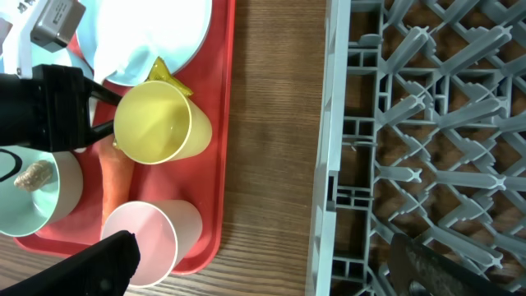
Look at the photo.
Along the camera's axes (x right, y down, z forward), how many cm is the yellow wrapper from the gripper's fingertips in x, in y, and in z? Make each value positive if it lies on that axis's positive side of the fingertips.

[-11.3, -11.7, 20.3]

Compute the offset of the carrot from the fingertips (where they meet when closed) in the camera frame, x right, y down, z forward, in cm.

[-16.1, -1.5, 20.4]

